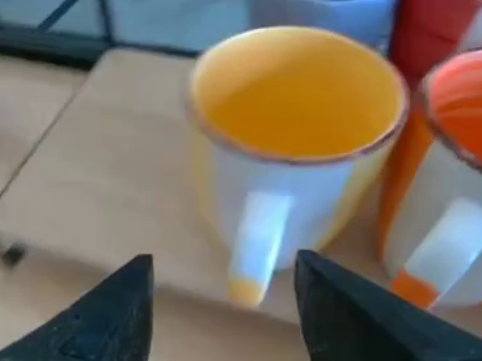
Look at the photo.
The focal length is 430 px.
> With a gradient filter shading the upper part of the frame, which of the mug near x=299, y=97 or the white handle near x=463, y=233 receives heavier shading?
The mug.
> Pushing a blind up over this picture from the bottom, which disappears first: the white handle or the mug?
The white handle.
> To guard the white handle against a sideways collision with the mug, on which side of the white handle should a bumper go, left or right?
Left.
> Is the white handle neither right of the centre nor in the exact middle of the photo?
No.
